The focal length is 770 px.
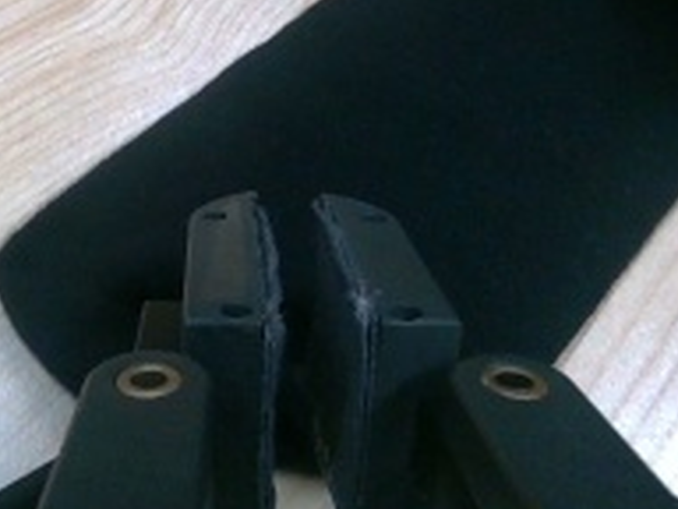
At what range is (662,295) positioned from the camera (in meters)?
0.148

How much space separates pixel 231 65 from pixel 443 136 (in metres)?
0.046

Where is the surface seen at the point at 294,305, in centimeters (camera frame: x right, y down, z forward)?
(-0.7, 0.7, 11.3)

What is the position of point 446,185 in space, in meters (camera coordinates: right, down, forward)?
(0.018, -0.012, 0.138)

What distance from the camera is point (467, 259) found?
0.421 feet

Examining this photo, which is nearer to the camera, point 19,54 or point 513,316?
point 513,316

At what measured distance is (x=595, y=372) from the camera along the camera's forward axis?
0.448ft

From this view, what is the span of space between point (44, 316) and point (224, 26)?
8.1cm

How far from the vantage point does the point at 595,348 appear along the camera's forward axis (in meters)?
0.136

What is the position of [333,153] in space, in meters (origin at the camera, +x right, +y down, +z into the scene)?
(-0.001, -0.018, 0.139)

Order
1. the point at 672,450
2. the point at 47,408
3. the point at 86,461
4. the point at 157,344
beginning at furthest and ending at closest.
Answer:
the point at 672,450 → the point at 47,408 → the point at 157,344 → the point at 86,461

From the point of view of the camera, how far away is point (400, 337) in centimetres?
7.8

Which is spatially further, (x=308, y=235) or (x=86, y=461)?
(x=308, y=235)

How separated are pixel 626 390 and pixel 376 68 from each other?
74 mm

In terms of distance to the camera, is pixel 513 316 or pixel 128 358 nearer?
pixel 128 358

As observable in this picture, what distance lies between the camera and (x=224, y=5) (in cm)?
16.4

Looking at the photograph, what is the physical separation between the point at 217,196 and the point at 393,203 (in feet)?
0.099

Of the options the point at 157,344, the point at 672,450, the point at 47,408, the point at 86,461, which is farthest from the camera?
the point at 672,450

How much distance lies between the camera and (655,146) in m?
0.155

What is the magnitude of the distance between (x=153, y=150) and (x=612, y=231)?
0.268 feet

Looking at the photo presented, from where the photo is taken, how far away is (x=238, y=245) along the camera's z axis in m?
0.090

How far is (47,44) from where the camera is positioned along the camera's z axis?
0.153 m

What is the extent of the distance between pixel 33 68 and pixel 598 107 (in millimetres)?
113
